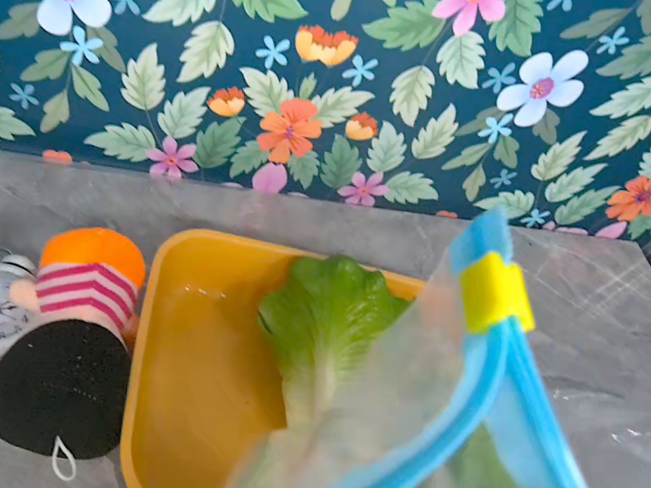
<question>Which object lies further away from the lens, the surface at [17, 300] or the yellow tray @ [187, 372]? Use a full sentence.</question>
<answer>Out of the surface at [17, 300] and the yellow tray @ [187, 372], the one further from the camera is the yellow tray @ [187, 372].</answer>
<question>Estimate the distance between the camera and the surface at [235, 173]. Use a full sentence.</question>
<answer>The photo places the surface at [235, 173] at a depth of 655 millimetres.</answer>
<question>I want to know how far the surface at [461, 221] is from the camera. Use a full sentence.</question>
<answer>From the lens, the surface at [461, 221] is about 766 millimetres away.</answer>
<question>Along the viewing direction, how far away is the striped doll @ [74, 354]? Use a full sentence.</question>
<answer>The camera is separated from the striped doll @ [74, 354] by 363 millimetres.</answer>
